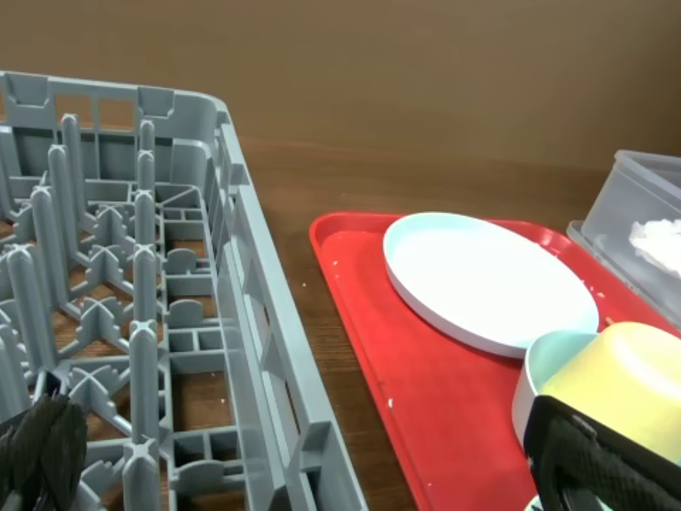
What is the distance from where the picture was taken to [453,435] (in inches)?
11.20

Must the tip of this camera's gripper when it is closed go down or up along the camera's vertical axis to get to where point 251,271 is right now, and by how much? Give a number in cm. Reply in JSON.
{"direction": "up", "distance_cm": 2.5}

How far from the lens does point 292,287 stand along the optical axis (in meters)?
0.36

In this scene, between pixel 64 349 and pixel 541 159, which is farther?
pixel 541 159

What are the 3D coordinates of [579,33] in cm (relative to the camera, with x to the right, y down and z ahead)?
(31.8, -29.7, 63.5)

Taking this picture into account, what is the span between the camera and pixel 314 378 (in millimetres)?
172

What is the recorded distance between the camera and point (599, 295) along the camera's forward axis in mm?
461

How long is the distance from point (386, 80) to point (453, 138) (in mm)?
143

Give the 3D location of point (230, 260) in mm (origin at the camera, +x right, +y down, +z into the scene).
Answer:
(-68, 3, 280)

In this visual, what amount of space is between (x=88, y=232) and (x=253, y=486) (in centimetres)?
24.1

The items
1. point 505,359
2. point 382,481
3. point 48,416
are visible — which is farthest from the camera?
point 505,359

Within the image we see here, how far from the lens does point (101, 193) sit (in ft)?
1.27

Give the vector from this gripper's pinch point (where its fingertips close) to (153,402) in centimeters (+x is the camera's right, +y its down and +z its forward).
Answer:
(-7.2, 2.9, 9.7)

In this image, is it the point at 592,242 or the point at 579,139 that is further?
the point at 579,139

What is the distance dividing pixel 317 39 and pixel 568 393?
0.46 meters

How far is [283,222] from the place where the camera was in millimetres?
438

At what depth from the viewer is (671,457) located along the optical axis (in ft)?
0.81

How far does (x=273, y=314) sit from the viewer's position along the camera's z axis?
0.20 m

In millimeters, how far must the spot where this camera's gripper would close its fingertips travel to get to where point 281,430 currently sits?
102

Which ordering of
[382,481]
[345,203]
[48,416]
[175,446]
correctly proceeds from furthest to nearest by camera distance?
[345,203] > [382,481] > [175,446] > [48,416]

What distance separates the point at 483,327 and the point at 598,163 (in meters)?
0.56

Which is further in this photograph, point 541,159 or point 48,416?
point 541,159

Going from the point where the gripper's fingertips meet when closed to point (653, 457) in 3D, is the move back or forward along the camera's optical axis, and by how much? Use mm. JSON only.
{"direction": "back", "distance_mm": 25}

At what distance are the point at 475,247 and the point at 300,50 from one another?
30.9cm

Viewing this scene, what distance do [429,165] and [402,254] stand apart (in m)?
0.26

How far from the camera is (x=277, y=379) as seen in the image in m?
0.20

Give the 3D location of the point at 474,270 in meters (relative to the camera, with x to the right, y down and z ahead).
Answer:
(0.123, 0.014, 0.437)
